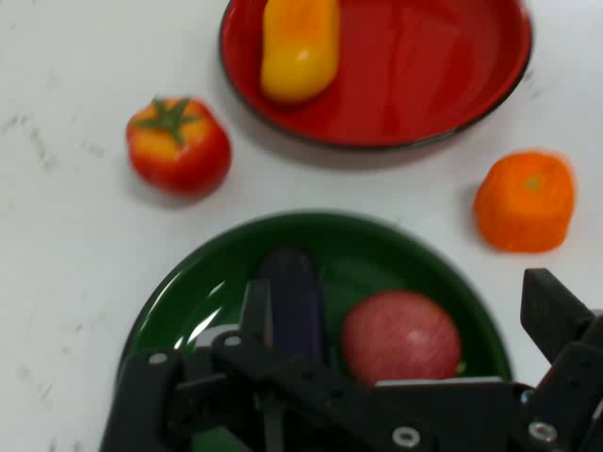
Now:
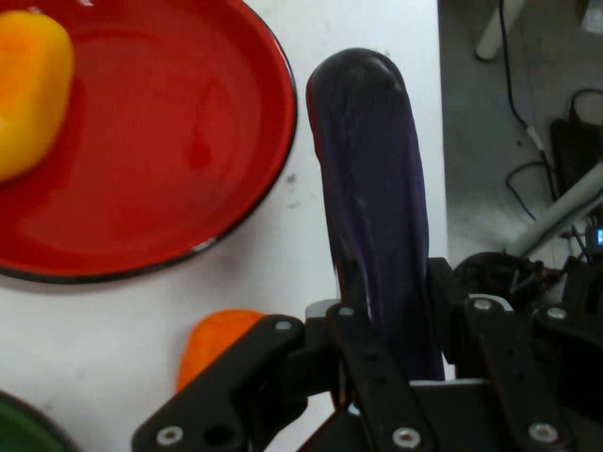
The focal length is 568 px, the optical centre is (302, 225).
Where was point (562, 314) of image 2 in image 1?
out of view
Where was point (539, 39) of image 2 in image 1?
out of view
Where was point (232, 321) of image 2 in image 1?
[523, 156]
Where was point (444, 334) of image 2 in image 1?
out of view
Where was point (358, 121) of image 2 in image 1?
out of view
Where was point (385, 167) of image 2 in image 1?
out of view
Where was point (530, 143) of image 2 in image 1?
out of view
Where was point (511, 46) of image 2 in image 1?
out of view
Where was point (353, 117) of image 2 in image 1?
out of view
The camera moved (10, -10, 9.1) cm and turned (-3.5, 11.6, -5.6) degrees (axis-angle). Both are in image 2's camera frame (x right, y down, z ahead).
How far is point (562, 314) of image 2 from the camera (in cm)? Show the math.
Same point in image 1: out of view, so can't triangulate
Depth: about 15.0 cm
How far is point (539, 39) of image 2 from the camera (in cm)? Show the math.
Same point in image 1: out of view, so can't triangulate
Depth: about 120.3 cm
